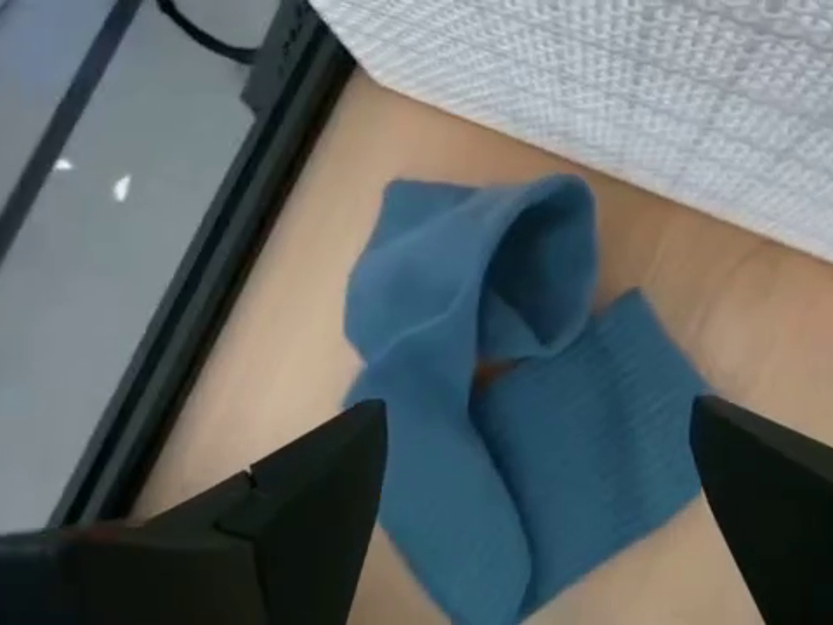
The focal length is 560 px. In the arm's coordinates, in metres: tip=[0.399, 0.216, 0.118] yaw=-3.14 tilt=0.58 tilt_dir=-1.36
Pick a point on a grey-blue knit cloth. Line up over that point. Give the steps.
Grey-blue knit cloth: pixel (514, 417)
Where the gripper would land: (550, 428)
Gap right in the picture: about -0.013 m
Gap up in the picture: about 0.005 m
Picture right, in the arm's axes = (cos(yaw), sin(yaw)) = (cos(-3.14), sin(-3.14)) = (-1.000, -0.002)
Picture up, in the arm's axes = (-sin(yaw), cos(yaw)) = (0.002, -1.000)
Move = gap right * picture right + gap up * picture up = -0.013 * (-1.000, -0.002) + 0.005 * (0.002, -1.000) = (0.013, -0.005) m
New position = tip + move = (0.399, 0.216) + (0.013, -0.005) = (0.412, 0.211) m
Length of the move = sqrt(0.013^2 + (-0.005)^2) = 0.014 m
Already lined up (within 0.02 m)? 0.014 < 0.02, so yes
